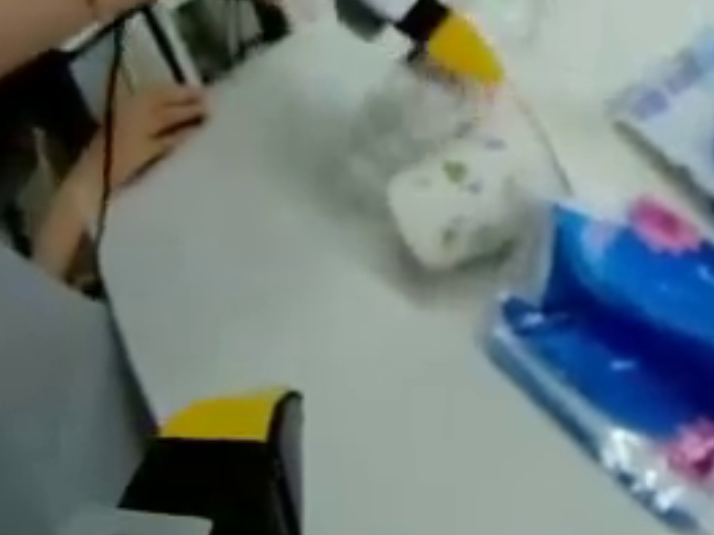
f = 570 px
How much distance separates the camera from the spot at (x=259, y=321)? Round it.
approx. 13 in
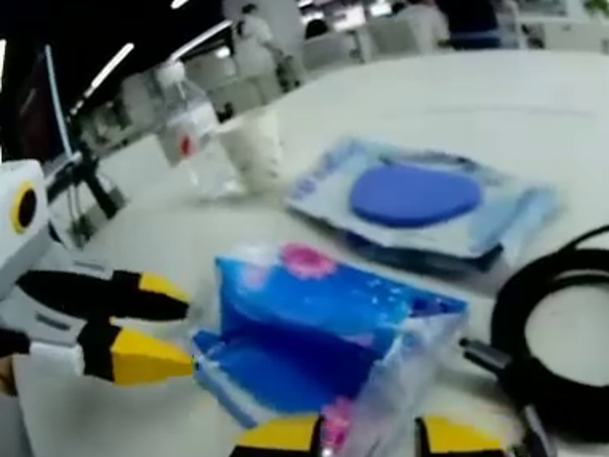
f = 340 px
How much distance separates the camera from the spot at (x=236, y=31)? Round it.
approx. 121 in
